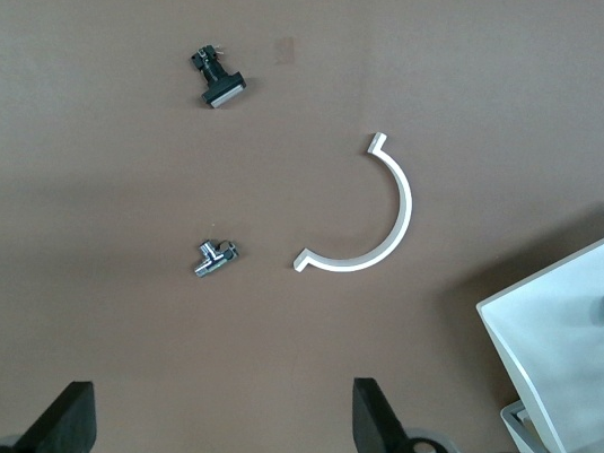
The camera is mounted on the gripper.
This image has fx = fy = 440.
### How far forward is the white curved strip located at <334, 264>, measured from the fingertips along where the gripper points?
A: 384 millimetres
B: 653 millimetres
A

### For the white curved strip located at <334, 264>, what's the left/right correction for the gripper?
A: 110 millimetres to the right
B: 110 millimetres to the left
A

